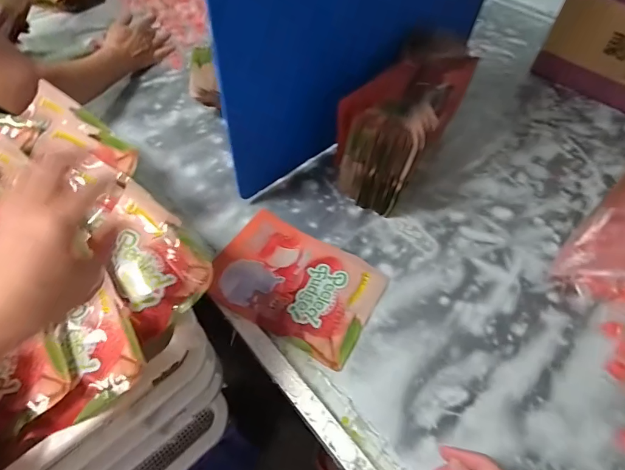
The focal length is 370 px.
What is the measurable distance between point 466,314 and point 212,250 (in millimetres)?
372

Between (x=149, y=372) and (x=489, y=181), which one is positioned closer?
(x=149, y=372)

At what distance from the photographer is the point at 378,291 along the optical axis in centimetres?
51.8

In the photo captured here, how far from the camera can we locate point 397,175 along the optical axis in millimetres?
525

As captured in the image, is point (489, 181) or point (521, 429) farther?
point (489, 181)

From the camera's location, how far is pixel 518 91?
809 mm

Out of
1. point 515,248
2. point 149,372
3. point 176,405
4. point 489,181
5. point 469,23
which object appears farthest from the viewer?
point 469,23

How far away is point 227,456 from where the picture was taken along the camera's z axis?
93.8 cm

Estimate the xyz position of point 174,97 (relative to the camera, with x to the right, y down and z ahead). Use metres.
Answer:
(-0.294, -0.293, 0.798)

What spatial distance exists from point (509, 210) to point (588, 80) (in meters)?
0.421

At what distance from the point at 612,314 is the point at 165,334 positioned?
561mm

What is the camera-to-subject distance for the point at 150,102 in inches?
30.84

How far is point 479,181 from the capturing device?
645mm

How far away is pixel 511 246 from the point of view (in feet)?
1.857

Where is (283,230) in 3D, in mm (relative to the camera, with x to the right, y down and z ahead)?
(-45, -7, 578)

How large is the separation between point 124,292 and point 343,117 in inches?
14.57

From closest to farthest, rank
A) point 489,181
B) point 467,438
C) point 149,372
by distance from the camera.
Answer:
point 149,372
point 467,438
point 489,181

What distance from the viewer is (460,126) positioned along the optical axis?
709 millimetres

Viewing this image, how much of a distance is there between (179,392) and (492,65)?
0.922m

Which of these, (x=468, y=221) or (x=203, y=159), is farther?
(x=203, y=159)

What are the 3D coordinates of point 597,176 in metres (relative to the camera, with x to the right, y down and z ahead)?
(0.491, -0.101, 0.645)

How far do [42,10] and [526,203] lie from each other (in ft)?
4.091

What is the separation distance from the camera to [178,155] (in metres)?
0.690
